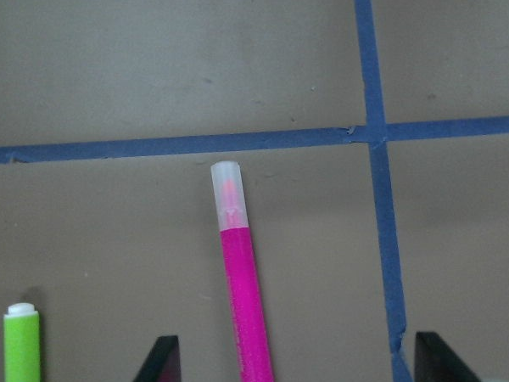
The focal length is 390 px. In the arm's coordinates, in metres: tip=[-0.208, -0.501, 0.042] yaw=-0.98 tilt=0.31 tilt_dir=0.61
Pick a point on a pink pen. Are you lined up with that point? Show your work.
Pink pen: at (245, 303)
Going straight down, the gripper lands at: (289, 330)
Gap right in the image ≈ -0.022 m
Gap up in the image ≈ 0.014 m
Image right, in the arm's axes = (cos(yaw), sin(yaw)) = (cos(-0.98), sin(-0.98)) = (0.557, -0.830)
Image up, in the arm's axes = (-sin(yaw), cos(yaw)) = (0.830, 0.557)
Move = gap right · image right + gap up · image up = -0.022 · (0.557, -0.830) + 0.014 · (0.830, 0.557) = (-0.001, 0.026) m
New position = tip + move = (-0.208, -0.501) + (-0.001, 0.026) = (-0.209, -0.475) m
Length of the move = √((-0.001)² + 0.026²) = 0.026 m
Lined up (within 0.02 m)? 0.026 ≥ 0.02, so no
